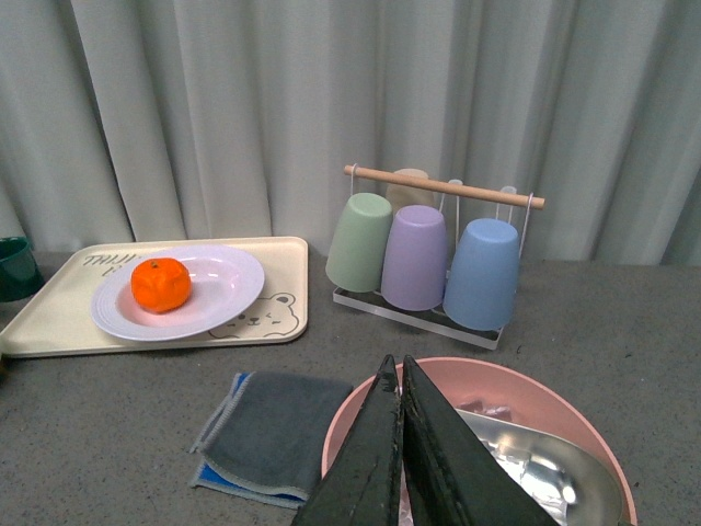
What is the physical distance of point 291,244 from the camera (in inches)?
29.75

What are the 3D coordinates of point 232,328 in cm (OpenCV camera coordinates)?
(-15.5, 7.8, 57.1)

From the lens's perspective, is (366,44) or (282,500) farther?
(366,44)

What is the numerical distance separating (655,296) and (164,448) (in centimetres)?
68.1

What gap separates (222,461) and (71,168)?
1.744ft

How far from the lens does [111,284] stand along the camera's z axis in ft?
1.953

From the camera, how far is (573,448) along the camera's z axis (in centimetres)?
29.2

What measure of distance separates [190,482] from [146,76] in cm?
53.0

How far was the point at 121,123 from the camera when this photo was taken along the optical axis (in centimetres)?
61.3

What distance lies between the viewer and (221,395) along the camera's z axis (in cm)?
47.6

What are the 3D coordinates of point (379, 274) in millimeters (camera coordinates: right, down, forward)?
(35, 8, 544)

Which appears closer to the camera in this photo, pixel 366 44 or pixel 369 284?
pixel 369 284

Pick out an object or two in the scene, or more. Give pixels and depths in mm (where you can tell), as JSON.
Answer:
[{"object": "pink bowl", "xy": [344, 430]}, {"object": "orange", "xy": [160, 283], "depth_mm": 565}, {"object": "plate", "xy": [225, 287], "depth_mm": 646}]

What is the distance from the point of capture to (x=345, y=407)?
1.095 ft

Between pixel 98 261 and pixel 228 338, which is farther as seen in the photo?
pixel 98 261

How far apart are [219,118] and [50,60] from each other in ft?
0.748

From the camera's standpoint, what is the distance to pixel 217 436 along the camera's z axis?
1.341ft

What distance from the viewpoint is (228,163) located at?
2.208ft
